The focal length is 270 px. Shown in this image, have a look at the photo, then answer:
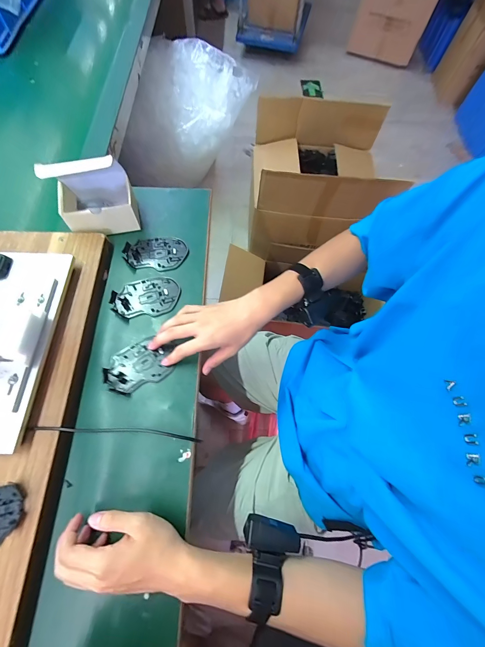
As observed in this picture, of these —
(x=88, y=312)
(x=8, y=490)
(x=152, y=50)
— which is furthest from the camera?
(x=152, y=50)

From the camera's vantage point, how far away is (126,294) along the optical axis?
483mm

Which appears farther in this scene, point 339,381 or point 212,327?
point 339,381

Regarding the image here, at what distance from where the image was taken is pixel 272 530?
0.343 meters

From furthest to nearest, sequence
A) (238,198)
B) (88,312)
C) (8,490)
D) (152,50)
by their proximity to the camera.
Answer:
(238,198) > (152,50) > (88,312) > (8,490)

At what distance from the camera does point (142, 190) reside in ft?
1.892

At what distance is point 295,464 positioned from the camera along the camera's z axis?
50.1 cm

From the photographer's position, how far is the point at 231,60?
1.095 meters

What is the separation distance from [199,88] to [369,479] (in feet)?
4.592

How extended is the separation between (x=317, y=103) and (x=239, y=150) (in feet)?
2.535

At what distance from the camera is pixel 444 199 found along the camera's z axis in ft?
0.941

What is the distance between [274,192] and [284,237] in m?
0.237

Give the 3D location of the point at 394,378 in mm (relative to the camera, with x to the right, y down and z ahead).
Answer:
(175, 63, 311)

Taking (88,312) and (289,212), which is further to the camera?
(289,212)

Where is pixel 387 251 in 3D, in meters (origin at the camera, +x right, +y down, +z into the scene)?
(0.198, -0.099, 0.370)

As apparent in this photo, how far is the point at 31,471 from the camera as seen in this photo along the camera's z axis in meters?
0.357

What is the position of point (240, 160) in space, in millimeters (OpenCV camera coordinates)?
(-12, -1015, 1687)

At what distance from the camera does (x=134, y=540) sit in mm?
309

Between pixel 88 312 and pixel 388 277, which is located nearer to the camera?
pixel 388 277

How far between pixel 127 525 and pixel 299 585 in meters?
0.215

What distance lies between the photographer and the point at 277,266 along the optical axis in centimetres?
118.3

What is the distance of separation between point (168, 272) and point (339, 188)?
713 mm

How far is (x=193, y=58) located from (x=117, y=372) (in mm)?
1310
